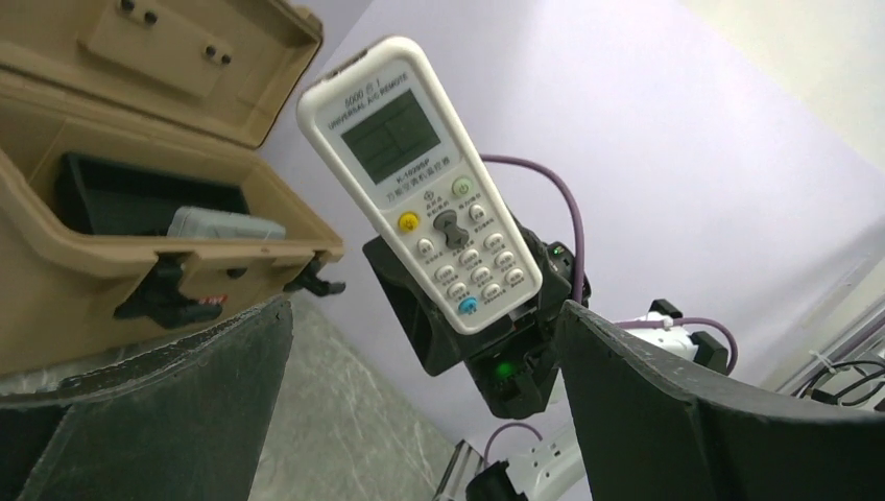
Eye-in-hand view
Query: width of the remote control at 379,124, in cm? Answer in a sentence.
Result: The true width of the remote control at 379,124 is 5 centimetres.
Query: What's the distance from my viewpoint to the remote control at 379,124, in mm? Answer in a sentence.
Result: The estimated depth of the remote control at 379,124 from the camera is 154 millimetres.
